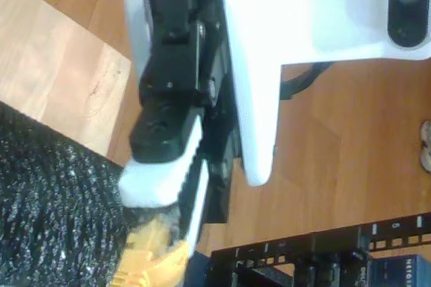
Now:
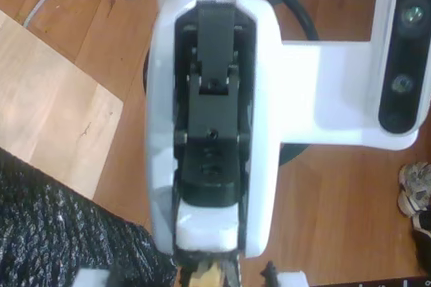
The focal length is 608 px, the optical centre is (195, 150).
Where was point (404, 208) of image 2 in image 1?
[427, 165]
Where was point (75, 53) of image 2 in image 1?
[86, 24]
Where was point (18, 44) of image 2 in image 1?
[22, 6]
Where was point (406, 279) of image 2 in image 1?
[420, 215]
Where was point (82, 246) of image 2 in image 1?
[95, 199]
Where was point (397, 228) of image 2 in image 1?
[420, 185]
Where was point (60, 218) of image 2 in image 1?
[72, 173]
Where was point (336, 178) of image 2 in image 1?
[356, 137]
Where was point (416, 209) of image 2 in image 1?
out of view
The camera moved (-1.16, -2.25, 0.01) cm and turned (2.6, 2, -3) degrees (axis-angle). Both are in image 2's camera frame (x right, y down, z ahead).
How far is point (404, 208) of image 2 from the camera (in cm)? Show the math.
Match in image 1: (427, 165)
Lens distortion: small
Corrected for the turn = (427, 165) rotated by (-2.6, -2, 3) degrees = (402, 204)
Shift in y = 204 - 208 = -4 px, too small to triangulate
Depth ≈ 280.6 cm
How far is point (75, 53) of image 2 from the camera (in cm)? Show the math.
Match in image 1: (86, 24)
Lens distortion: small
Corrected for the turn = (86, 24) rotated by (-2.6, -2, 3) degrees = (71, 46)
Shift in y = 46 - 53 = -7 px, too small to triangulate
Depth ≈ 171.5 cm
